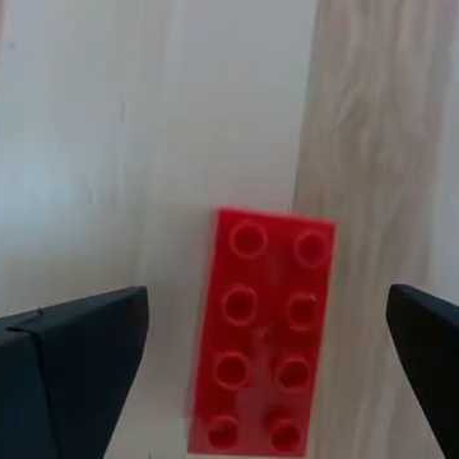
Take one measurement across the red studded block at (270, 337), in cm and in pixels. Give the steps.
Real size ≈ 3.1 cm
Edge pixels: (200, 329), (320, 344)
Size in pixels = √((320 − 200)² + (344 − 329)²) = 121 px
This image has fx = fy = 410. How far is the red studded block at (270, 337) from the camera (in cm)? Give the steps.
Distance from the camera = focal length × real size ÷ size in pixels = 410 × 3.1 ÷ 121 = 10.5 cm
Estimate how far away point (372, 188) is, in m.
0.13
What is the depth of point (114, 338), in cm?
8.2
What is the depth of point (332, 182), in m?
0.12
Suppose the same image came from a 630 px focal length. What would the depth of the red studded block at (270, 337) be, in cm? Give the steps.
Distance from the camera = focal length × real size ÷ size in pixels = 630 × 3.1 ÷ 121 = 16.1 cm
